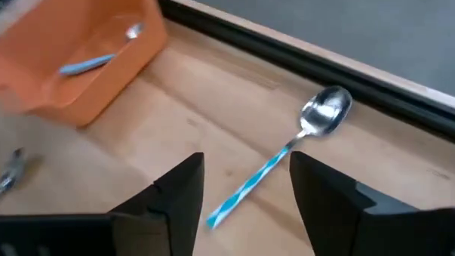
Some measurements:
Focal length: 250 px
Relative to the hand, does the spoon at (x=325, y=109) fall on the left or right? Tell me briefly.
The lateral correction needed for the spoon at (x=325, y=109) is to the right.
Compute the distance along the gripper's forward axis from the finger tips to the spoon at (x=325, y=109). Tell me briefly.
To be level with the spoon at (x=325, y=109), the gripper must still advance 12.1cm.
